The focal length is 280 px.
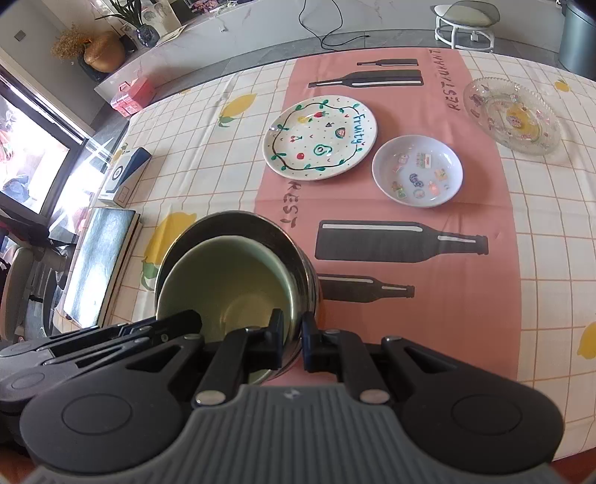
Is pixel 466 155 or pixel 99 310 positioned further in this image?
pixel 99 310

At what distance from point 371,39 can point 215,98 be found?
1.03 m

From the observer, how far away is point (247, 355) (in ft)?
0.28

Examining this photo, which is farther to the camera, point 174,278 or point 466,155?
point 466,155

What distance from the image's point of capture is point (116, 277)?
0.36 m

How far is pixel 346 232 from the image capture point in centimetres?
27.5

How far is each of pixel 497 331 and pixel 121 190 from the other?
563 millimetres

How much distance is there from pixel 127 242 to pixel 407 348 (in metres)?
0.41

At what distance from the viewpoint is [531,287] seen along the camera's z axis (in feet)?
0.62

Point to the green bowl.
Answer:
(223, 286)

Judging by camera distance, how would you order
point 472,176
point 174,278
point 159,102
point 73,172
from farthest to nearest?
point 73,172, point 159,102, point 472,176, point 174,278

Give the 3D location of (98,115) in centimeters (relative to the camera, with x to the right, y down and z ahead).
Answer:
(-166.0, -115.2, 174.1)

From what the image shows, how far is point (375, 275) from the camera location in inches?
9.80

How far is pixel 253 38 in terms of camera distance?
1176 mm

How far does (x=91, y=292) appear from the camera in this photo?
0.35 metres

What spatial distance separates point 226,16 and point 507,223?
1554 mm

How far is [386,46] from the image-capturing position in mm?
944

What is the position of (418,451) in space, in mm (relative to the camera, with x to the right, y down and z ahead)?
(23, 37, 38)
